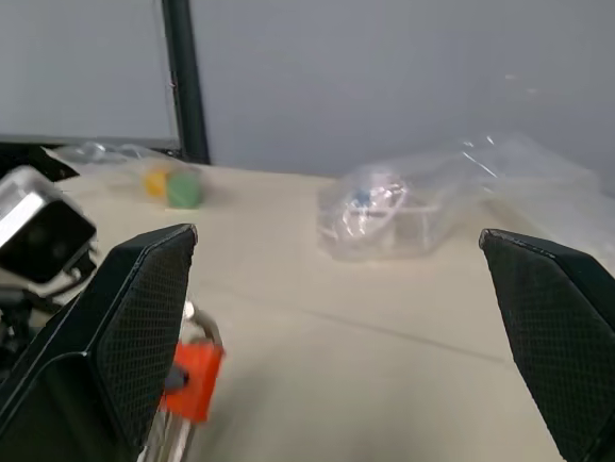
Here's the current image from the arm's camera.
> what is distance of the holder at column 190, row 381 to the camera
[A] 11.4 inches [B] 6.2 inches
[B]
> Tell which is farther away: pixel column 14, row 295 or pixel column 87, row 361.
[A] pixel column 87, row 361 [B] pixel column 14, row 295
[B]
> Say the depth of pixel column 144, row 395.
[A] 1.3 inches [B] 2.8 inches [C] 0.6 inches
[B]
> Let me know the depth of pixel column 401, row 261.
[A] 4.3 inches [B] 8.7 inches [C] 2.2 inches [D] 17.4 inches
[D]
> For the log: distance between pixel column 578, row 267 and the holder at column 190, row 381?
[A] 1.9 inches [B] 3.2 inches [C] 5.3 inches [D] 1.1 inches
[C]
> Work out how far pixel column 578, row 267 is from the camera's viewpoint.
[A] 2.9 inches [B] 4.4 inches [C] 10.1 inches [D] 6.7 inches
[A]
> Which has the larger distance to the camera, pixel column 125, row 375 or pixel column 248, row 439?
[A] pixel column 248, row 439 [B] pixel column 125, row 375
[A]
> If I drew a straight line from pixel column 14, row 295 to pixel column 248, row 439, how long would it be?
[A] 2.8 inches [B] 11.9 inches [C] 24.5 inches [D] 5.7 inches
[D]
